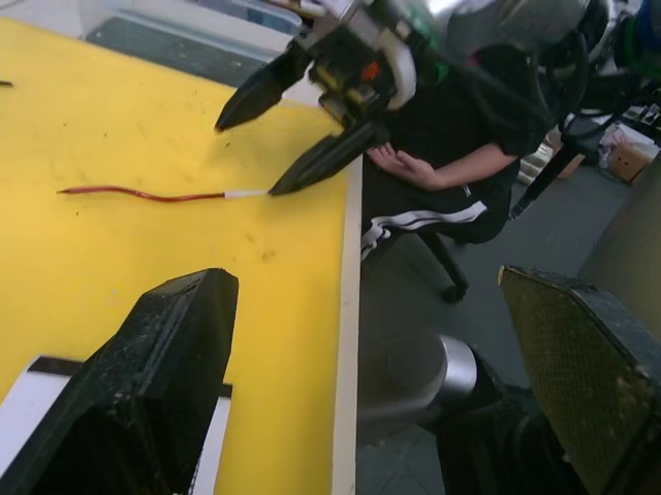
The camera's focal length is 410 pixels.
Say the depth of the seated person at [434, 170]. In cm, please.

Approx. 92.7 cm

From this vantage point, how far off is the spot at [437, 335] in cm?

Approx. 40.6 cm

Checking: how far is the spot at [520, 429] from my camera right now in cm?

Approx. 30.6 cm

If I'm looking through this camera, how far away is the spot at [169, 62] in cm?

Approx. 38.3 cm

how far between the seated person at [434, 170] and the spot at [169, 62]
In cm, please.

Approx. 66.8 cm

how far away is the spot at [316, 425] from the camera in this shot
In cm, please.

Approx. 18.7 cm

